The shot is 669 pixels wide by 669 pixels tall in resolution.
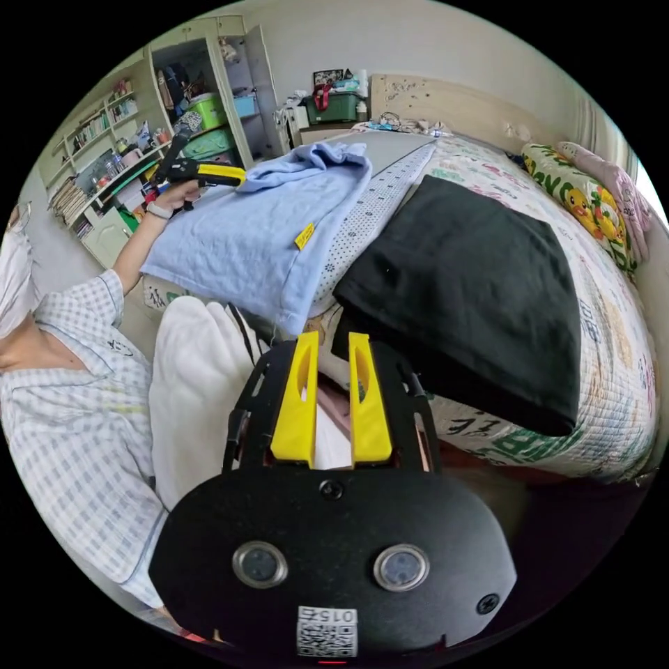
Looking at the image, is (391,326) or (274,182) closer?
(391,326)

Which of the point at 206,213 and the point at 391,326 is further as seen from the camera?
the point at 206,213

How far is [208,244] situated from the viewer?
37.3cm

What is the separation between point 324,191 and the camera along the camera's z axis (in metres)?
0.404

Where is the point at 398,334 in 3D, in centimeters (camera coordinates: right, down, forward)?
(8.3, -0.4, 24.1)

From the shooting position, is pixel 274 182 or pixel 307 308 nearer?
pixel 307 308

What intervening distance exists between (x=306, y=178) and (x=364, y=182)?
0.619 ft

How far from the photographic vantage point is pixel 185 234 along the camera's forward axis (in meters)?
0.421

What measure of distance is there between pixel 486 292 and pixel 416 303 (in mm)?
114

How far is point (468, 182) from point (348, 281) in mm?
705

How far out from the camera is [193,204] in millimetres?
539

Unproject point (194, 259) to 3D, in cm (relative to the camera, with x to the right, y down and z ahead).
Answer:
(-31.9, -18.1, 37.2)

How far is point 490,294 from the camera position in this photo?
8.88 inches

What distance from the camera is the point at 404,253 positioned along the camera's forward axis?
0.885 feet

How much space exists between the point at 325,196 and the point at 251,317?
319 mm

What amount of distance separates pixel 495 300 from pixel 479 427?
214 millimetres

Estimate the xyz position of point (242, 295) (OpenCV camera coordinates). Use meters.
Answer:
(-0.161, -0.076, 0.326)

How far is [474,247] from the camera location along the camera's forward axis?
0.850 feet

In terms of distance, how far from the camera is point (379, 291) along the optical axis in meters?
0.252

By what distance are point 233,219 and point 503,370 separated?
1.954 ft

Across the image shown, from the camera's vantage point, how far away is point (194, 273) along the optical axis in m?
0.365
